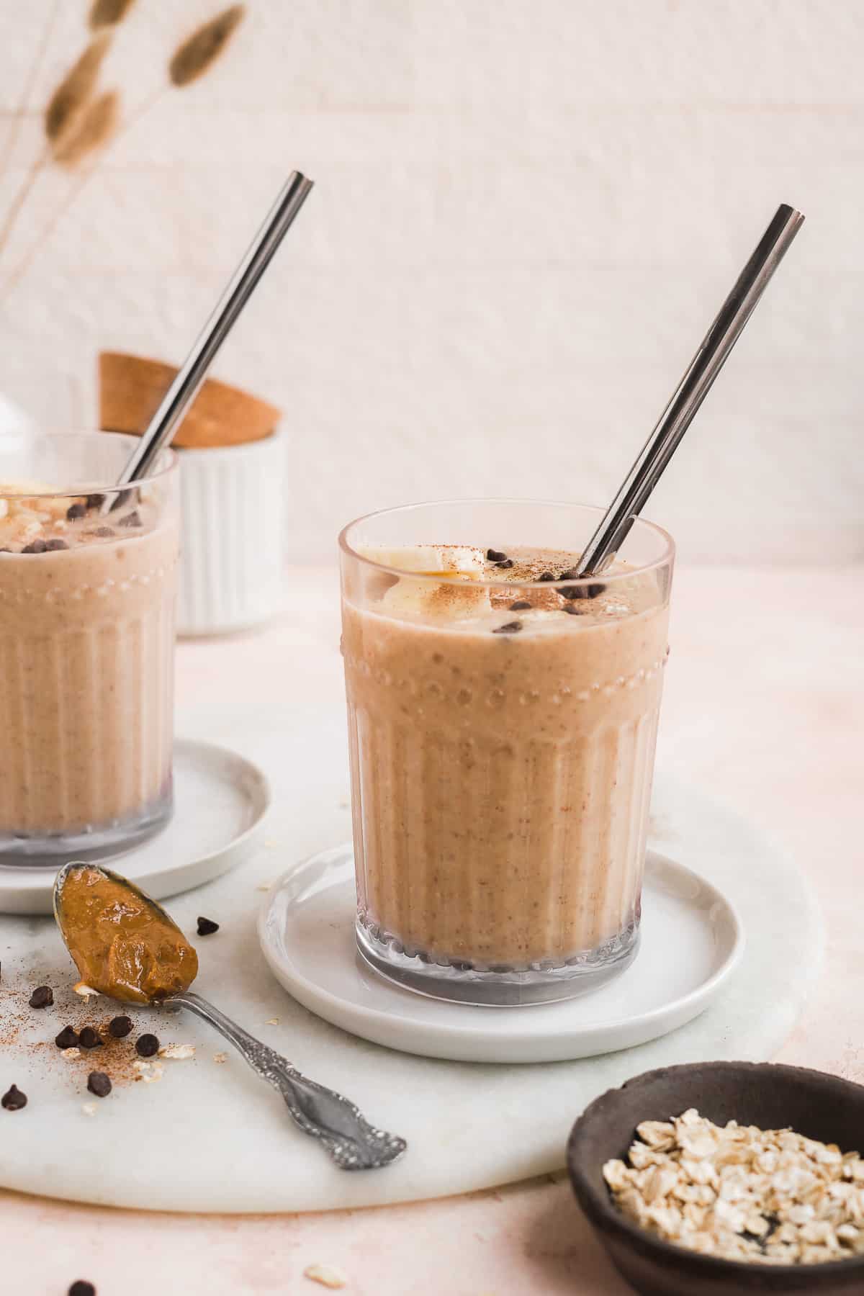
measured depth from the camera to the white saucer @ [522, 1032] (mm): 486
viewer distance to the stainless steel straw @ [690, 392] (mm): 500
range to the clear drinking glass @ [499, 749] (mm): 492
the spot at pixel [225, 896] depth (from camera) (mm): 577
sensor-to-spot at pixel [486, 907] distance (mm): 502
